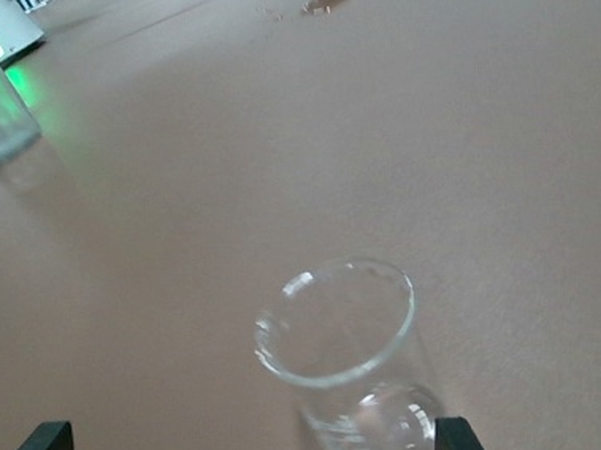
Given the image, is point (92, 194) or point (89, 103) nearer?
point (92, 194)

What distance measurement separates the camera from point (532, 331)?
22.8 cm

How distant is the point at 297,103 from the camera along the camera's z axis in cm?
47.2

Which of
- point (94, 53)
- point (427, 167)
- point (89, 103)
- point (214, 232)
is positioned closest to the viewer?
point (427, 167)

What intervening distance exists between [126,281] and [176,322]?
0.07 meters

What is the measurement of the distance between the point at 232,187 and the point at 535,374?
0.24 m

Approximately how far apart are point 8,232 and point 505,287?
394 millimetres

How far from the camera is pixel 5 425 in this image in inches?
11.73

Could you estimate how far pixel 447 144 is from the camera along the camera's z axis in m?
0.35

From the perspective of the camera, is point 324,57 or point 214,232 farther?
point 324,57

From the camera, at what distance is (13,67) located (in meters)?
1.07

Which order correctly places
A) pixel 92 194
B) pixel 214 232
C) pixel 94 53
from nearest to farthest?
pixel 214 232 < pixel 92 194 < pixel 94 53

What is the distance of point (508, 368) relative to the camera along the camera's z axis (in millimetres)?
219

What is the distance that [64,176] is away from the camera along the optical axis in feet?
1.76

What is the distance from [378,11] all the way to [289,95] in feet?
0.50

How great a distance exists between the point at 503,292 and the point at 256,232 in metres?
0.15

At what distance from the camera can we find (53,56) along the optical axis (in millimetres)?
1012

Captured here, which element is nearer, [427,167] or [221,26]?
[427,167]

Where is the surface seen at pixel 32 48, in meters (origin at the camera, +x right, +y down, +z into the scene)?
(-0.507, -0.335, 1.141)

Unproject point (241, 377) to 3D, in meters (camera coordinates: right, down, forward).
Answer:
(-0.025, 0.065, 0.264)

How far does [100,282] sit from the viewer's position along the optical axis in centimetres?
36.9

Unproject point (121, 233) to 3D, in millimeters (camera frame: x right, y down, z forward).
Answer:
(-120, 6, 410)

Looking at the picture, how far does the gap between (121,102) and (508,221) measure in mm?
491
